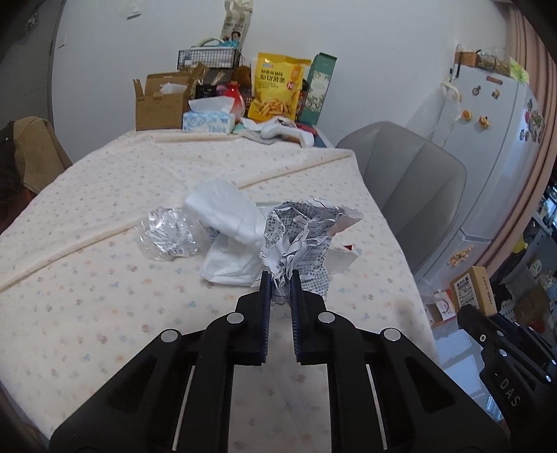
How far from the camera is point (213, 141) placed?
1.627 feet

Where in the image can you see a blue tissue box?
(208, 124)

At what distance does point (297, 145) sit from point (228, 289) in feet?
1.586

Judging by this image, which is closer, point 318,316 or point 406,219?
point 318,316

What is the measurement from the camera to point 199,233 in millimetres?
247

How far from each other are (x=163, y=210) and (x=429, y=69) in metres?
1.371

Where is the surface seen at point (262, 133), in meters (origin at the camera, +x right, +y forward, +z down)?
(-0.045, 0.566, -0.253)

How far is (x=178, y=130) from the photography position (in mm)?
524

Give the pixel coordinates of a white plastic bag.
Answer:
[230,237]

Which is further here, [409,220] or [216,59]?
[216,59]

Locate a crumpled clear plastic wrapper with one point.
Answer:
[167,233]

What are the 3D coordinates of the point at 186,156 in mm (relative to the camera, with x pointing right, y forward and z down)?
(-186, 391, -134)

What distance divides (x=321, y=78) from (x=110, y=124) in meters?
1.175

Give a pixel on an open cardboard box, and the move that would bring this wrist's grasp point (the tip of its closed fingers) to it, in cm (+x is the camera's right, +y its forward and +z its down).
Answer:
(157, 105), offset (-35.3, 35.2, -38.0)

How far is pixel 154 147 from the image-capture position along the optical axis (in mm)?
408

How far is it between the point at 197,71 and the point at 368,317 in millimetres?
687

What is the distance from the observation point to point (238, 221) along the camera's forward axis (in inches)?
5.73

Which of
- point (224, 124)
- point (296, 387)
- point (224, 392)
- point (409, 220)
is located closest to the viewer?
point (224, 392)

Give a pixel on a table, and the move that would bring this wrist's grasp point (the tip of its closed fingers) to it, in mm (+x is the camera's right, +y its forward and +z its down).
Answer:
(104,314), offset (-164, 9, 51)

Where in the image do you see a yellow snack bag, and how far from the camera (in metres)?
[279,87], 0.693 metres

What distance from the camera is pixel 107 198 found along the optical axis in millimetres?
259

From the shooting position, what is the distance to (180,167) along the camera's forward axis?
0.370 m

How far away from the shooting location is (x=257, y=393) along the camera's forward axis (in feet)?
0.418
